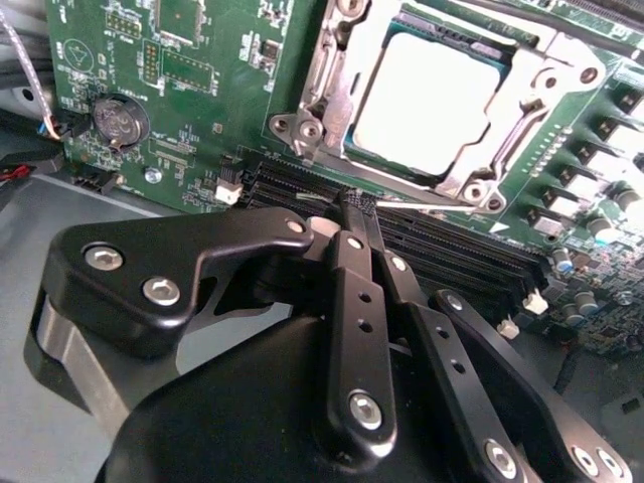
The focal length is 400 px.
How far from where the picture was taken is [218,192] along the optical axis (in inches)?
6.44

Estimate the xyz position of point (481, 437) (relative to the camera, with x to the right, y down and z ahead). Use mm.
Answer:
(27, 34, 68)

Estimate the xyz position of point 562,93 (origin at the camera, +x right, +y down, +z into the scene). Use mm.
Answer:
(81, -49, 132)

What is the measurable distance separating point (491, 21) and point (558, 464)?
0.403 ft

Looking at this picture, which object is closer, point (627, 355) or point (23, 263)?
point (23, 263)

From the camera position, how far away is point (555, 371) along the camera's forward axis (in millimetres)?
197

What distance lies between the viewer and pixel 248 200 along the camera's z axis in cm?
18.0

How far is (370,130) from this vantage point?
0.483 feet

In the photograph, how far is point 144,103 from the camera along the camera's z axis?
0.17 meters

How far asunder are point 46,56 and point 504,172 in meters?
0.20

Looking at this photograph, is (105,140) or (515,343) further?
(515,343)

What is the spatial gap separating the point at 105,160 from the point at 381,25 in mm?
140

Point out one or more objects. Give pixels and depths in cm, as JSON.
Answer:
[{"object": "cpu cover", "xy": [326, 70], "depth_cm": 13.9}, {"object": "thin bright rod", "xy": [428, 207], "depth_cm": 17.0}]

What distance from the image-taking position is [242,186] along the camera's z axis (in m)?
0.17

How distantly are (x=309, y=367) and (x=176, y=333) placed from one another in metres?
0.03

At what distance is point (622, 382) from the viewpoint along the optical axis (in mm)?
206

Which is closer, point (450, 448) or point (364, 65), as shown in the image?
point (450, 448)

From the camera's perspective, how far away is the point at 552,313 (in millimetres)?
200
